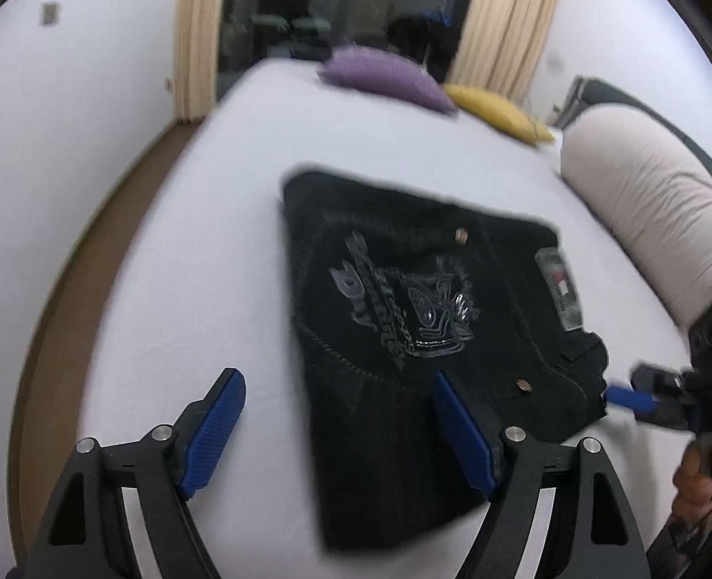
**So which is further, the purple cushion at pixel (385, 81) or the surface at (167, 405)?**
The purple cushion at pixel (385, 81) is farther.

**Can you see whether the surface at (506, 107) or the surface at (486, 60) is farther from the camera?**
The surface at (486, 60) is the more distant one.

**Estimate how far from the lens the surface at (101, 214) is.**
Around 1061 mm.

**Judge whether the yellow cushion at pixel (495, 109) lies more than 510 mm away from the camera. True or false?**
True.

